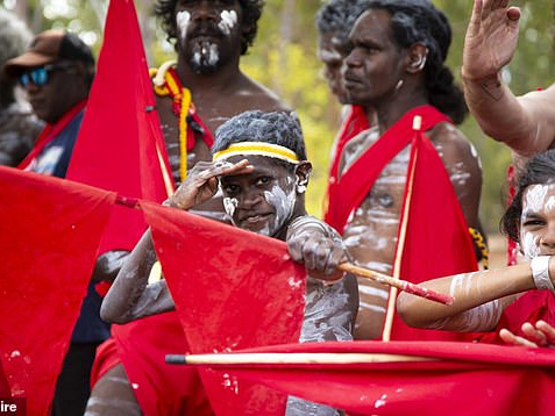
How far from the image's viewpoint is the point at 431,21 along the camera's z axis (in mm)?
11879

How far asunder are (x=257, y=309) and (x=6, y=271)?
3.64ft

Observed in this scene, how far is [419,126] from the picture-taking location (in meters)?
11.2

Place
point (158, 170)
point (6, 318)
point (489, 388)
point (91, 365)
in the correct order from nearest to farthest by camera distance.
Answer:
point (489, 388) < point (6, 318) < point (158, 170) < point (91, 365)

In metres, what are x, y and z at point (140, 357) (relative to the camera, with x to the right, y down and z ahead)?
(-0.52, 0.57, 9.04)

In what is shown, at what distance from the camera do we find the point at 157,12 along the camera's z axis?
1136 centimetres

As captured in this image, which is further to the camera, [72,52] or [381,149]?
[72,52]

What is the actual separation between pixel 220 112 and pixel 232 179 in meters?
2.62

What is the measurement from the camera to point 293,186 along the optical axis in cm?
828

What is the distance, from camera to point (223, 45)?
1087cm

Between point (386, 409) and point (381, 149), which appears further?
point (381, 149)

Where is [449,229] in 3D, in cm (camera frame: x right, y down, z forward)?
(79, 10, 1091)

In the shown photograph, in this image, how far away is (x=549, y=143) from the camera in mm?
9670

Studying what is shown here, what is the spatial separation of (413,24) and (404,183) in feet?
3.22

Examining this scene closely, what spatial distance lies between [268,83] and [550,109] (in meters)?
29.9

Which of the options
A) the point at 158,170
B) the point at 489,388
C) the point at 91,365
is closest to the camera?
the point at 489,388

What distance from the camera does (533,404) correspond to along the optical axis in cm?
657

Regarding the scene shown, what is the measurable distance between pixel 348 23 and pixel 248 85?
47.5 inches

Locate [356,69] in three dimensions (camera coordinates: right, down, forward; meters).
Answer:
(0.39, -0.68, 11.68)

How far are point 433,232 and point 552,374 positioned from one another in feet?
14.2

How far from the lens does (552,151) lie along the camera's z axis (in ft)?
27.1

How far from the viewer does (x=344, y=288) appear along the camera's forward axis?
8.14 meters

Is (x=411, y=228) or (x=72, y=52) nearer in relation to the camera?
(x=411, y=228)
